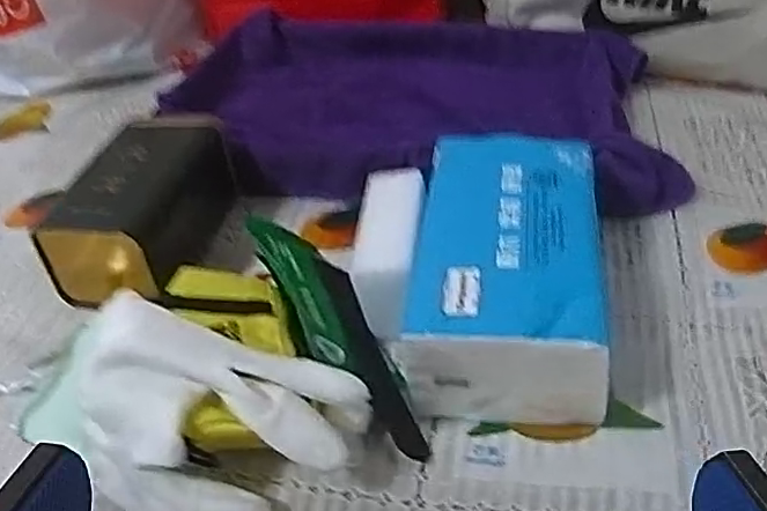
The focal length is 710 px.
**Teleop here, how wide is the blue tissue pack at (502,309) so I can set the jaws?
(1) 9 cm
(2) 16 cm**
1

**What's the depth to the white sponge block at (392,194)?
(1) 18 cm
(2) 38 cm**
2

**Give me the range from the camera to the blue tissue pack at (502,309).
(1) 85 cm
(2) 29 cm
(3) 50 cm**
2

